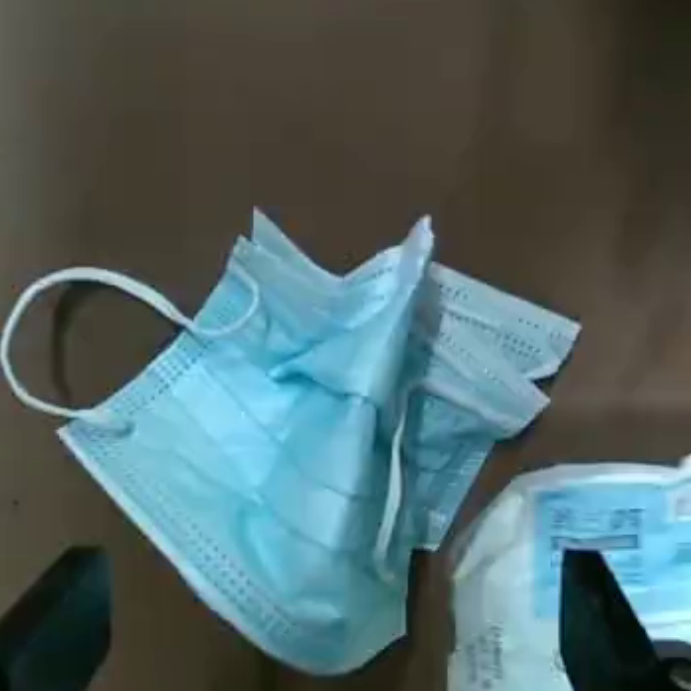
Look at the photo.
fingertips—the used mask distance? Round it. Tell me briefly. The Euclidean distance from the gripper fingertips to the used mask is 0.04m.
